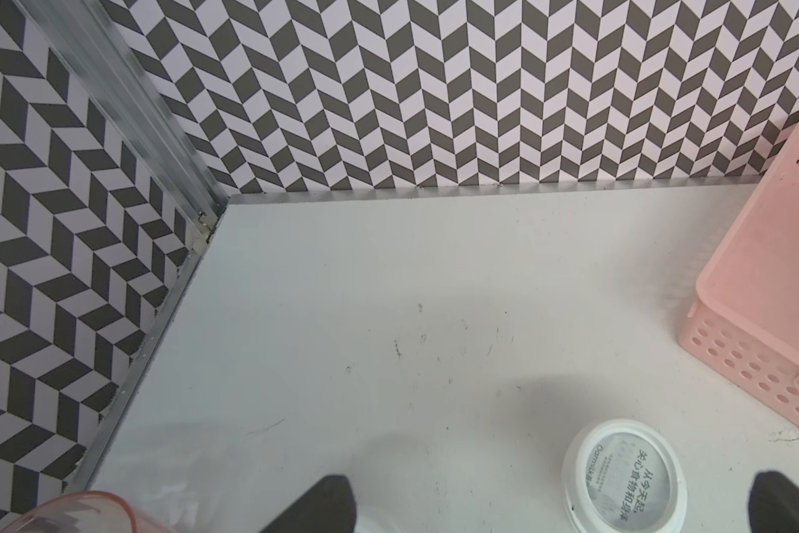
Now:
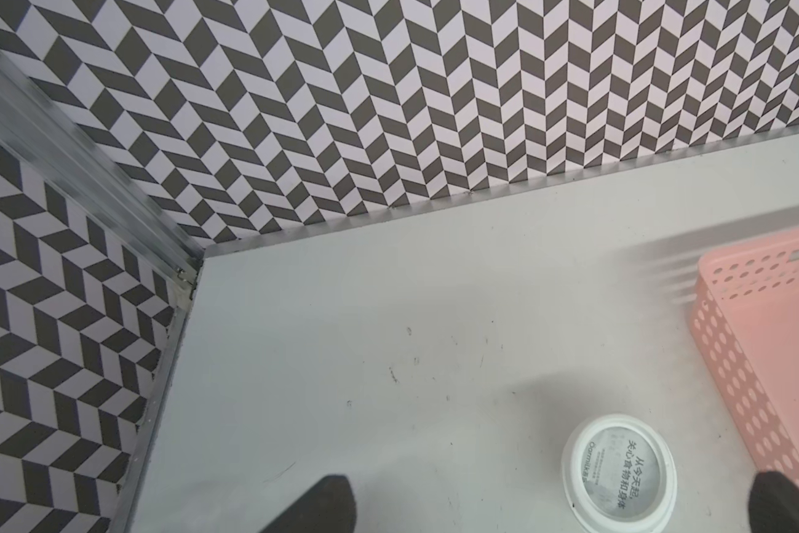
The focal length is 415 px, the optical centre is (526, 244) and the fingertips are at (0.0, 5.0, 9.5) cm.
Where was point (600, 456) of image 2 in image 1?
[606, 461]
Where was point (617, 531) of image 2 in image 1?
out of view
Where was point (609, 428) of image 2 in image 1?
[619, 432]
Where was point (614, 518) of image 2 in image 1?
[617, 529]
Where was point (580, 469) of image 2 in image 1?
[585, 471]
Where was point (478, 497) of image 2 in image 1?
[469, 488]
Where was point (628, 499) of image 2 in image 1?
[632, 513]
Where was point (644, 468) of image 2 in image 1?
[653, 482]
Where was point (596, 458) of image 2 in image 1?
[602, 463]
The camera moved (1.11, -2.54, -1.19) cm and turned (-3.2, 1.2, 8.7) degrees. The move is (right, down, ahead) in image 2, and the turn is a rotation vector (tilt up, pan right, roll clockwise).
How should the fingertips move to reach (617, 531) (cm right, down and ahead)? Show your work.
In image 1: out of view, so can't triangulate
Depth ≈ 23.6 cm
Right of the camera ≈ 5.1 cm
Down from the camera ≈ 15.3 cm
From the fingertips = (right, down, depth) − fingertips = (5.1, 15.3, 23.6) − (0.0, 5.0, 9.5) = (5.1, 10.3, 14.1) cm
Is that point where the fingertips would close? no
